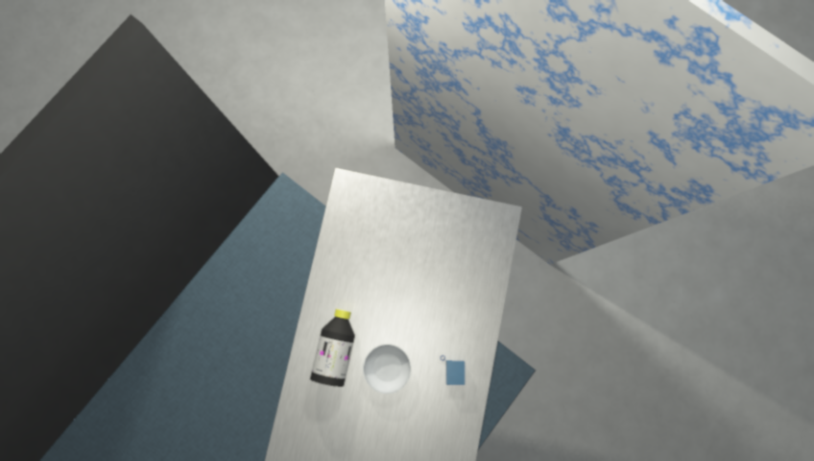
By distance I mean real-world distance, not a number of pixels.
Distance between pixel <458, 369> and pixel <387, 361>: 13.1 cm
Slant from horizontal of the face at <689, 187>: 90 degrees
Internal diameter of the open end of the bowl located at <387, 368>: 8.4 cm
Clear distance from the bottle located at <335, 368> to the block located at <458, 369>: 17.1 cm
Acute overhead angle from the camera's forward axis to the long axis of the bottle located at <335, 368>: 12 degrees
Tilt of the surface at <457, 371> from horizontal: 0 degrees
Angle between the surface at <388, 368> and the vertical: 90 degrees
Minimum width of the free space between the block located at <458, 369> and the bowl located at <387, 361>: 6.3 cm
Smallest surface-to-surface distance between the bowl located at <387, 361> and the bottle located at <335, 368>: 2.5 cm
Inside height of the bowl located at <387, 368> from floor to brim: 2.0 cm
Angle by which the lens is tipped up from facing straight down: 9 degrees
